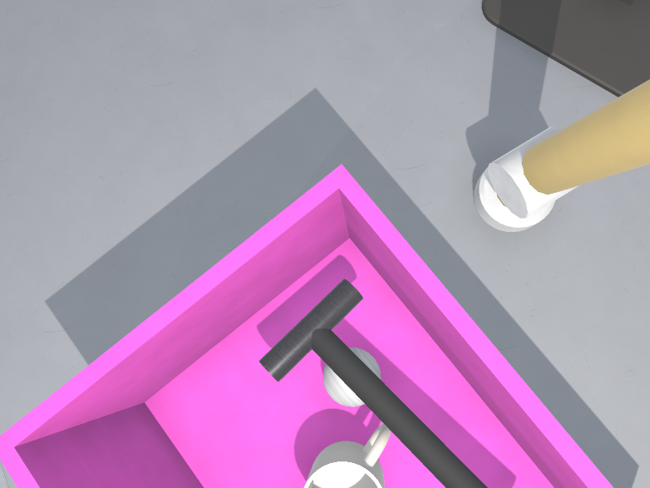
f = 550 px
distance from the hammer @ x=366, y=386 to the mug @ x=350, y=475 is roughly 12 cm
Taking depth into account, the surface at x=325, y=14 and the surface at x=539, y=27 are 23 cm apart.
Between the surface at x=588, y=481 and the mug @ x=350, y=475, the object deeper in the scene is the mug @ x=350, y=475.
